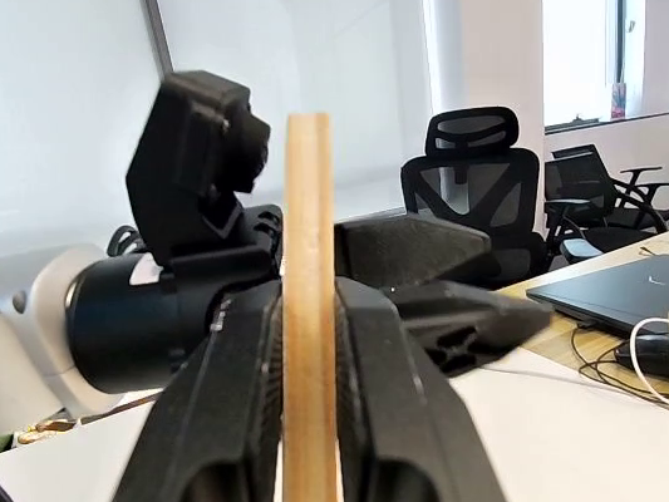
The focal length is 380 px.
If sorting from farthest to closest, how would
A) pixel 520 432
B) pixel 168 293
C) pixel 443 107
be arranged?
pixel 443 107
pixel 520 432
pixel 168 293

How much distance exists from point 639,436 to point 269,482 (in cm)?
46.2

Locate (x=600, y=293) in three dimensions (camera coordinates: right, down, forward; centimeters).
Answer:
(44.1, 7.1, 66.5)

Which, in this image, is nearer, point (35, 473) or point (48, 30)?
point (35, 473)

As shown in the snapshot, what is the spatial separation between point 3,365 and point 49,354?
0.02 meters

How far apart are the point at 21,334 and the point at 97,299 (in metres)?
0.03

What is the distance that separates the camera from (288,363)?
85mm

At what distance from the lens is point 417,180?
1463mm

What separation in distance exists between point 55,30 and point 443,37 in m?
1.35

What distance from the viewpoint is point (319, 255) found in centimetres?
9.0

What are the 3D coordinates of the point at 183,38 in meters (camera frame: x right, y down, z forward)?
(-0.533, -0.750, 1.347)

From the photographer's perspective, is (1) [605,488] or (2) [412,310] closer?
(2) [412,310]

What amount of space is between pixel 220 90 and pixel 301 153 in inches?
0.96

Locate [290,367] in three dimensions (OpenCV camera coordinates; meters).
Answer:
(-0.010, 0.026, 0.085)

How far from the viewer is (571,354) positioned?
54.0cm

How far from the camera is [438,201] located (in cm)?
150.5

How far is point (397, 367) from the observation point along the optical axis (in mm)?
65

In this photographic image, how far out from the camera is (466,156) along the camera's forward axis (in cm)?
149.4

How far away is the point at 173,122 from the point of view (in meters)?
0.09

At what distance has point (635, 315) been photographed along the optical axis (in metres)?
0.58

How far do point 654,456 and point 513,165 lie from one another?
129.3 centimetres

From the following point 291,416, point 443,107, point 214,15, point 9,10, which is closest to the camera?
point 291,416
